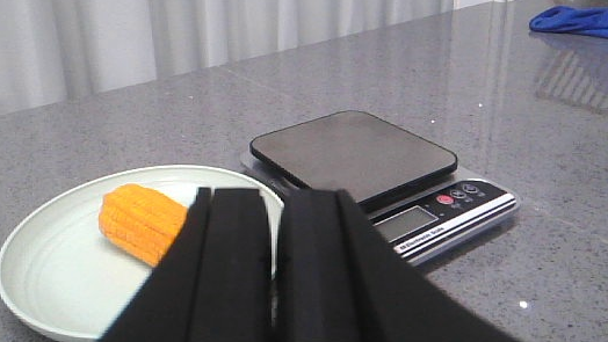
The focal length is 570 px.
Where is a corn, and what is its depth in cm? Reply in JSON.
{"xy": [142, 220], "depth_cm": 39.7}
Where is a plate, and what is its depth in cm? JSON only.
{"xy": [64, 279], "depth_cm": 39.7}
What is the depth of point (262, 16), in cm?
89.6
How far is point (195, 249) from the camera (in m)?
0.091
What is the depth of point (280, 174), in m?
0.497
